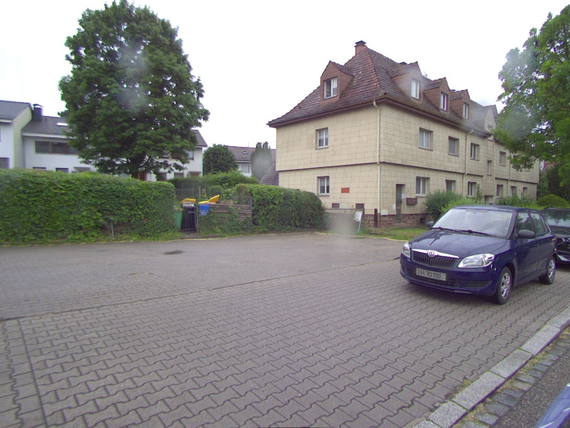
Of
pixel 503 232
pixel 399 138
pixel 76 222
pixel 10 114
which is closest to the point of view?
pixel 503 232

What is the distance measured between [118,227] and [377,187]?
11742 mm

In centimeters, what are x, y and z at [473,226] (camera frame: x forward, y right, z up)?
(702, 380, -25)

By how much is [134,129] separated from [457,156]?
73.8 ft

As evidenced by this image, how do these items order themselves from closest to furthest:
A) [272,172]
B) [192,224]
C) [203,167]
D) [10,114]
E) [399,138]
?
[192,224]
[399,138]
[272,172]
[10,114]
[203,167]

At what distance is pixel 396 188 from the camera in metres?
18.1

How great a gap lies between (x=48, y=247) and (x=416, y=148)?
17037mm

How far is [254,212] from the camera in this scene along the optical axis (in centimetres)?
1603

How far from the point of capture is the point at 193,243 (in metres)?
11.5

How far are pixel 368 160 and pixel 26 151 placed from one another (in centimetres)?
3673

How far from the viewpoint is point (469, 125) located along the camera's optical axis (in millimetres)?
22633

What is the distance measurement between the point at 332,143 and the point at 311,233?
18.7 feet

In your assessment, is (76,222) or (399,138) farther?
(399,138)

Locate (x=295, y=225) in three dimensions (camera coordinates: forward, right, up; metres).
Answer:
(17.11, 0.53, -0.55)

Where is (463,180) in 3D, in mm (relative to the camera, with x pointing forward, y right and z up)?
(23543, 12076, 2198)

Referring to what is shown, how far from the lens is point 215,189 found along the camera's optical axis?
2253 cm

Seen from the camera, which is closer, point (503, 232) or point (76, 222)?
point (503, 232)

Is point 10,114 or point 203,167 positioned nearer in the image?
point 10,114

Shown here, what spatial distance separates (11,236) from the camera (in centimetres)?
1008

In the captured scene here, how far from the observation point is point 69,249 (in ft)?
31.7

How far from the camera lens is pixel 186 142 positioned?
26.5 m

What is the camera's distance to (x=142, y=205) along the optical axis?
40.6ft

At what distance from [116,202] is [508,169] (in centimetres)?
2998
